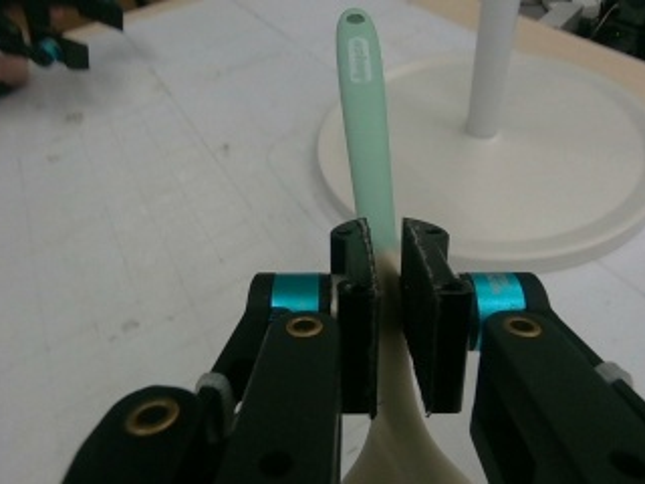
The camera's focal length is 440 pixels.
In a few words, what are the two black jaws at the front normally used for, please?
Gripping and holding objects.
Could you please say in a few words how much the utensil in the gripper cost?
Sorry, the photo can't tell.
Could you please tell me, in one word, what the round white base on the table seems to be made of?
Plastic
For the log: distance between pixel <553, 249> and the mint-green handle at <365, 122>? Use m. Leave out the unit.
0.132
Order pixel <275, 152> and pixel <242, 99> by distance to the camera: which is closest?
pixel <275, 152>
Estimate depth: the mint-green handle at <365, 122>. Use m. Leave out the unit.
0.125
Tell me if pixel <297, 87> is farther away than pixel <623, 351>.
yes
